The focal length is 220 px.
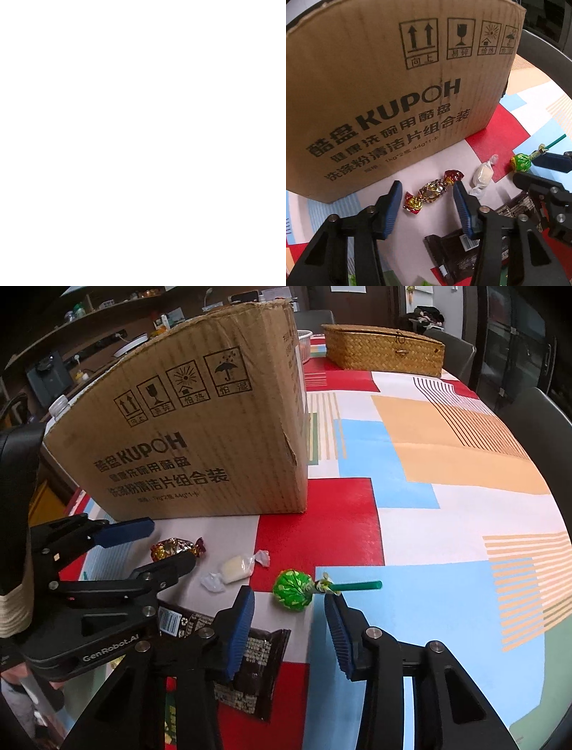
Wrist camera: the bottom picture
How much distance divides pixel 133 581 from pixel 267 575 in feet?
0.298

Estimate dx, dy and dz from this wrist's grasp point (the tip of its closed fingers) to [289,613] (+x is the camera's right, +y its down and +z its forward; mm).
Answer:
(-1, 17, 9)

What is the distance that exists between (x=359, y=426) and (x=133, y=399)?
23.3 centimetres

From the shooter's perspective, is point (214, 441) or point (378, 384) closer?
point (214, 441)

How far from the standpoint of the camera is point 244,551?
16.8 cm

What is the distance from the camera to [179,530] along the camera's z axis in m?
0.190

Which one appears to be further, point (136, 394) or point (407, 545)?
point (407, 545)

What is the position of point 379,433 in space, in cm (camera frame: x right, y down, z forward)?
(10.4, -11.4, 22.1)

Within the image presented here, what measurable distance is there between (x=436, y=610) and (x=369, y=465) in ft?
0.466

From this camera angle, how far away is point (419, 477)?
180 millimetres

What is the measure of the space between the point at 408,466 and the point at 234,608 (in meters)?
0.198

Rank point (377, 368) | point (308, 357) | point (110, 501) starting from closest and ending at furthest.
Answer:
point (110, 501) → point (377, 368) → point (308, 357)

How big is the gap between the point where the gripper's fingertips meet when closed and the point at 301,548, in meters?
0.042

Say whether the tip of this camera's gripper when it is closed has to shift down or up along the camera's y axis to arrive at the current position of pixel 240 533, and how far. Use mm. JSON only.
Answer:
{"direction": "up", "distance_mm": 35}

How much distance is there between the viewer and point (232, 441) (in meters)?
0.112

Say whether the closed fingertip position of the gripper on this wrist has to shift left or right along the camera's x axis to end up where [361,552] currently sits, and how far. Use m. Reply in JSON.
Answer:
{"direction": "right", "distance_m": 0.051}

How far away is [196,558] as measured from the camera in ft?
0.508

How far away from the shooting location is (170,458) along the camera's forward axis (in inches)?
4.87

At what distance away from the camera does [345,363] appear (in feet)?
1.099

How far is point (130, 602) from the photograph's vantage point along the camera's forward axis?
0.299 ft

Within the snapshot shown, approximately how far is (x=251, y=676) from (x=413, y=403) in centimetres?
37.9

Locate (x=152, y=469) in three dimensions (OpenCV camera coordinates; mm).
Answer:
(-98, -46, 132)

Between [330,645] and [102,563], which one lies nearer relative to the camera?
[330,645]

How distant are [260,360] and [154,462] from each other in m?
0.101

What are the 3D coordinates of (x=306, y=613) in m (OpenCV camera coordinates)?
(0.011, 0.053, 0.136)

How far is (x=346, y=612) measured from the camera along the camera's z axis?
0.299 ft

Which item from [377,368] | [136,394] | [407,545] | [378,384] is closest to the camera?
[136,394]
